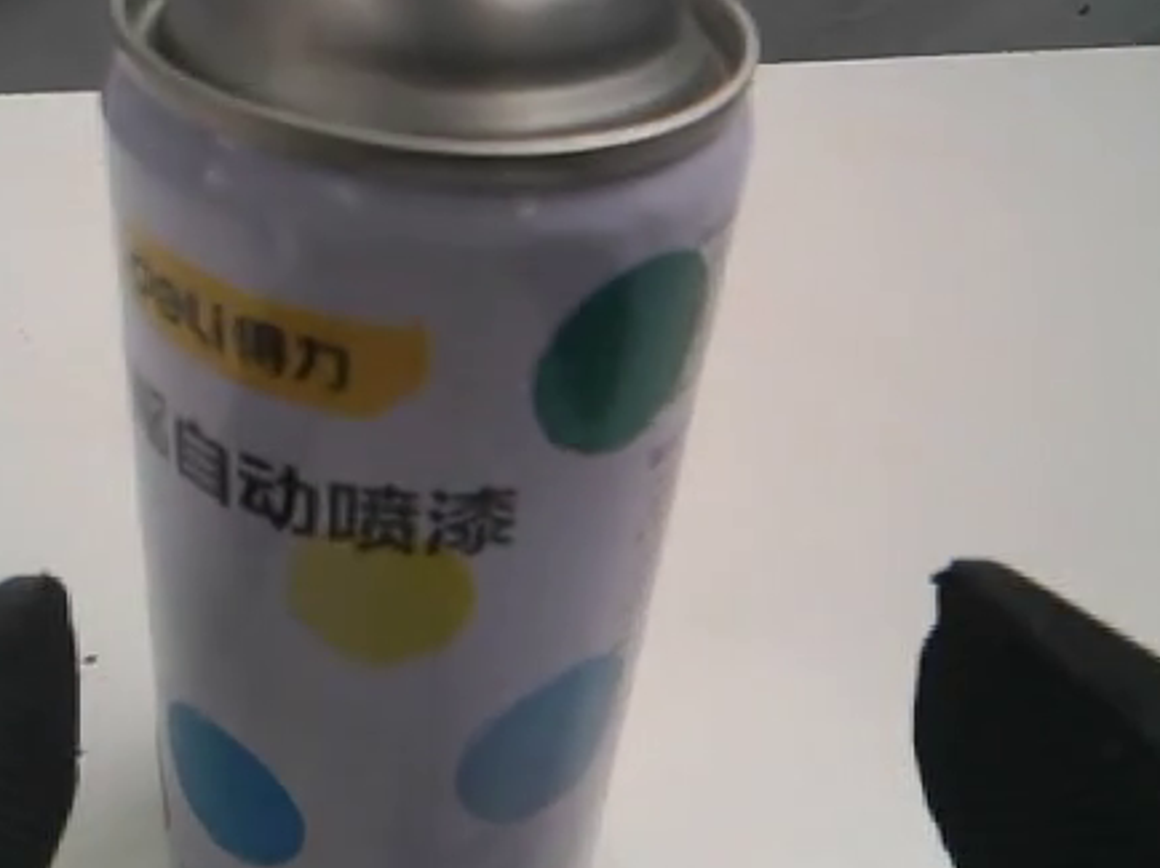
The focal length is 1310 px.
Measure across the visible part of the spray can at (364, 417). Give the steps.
True size ≈ 5.3 cm
Edges: (137, 417), (688, 417)
Size in pixels = 688 - 137 = 551 px
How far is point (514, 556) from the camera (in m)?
0.120
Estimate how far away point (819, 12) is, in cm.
78.9
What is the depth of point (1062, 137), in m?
0.436
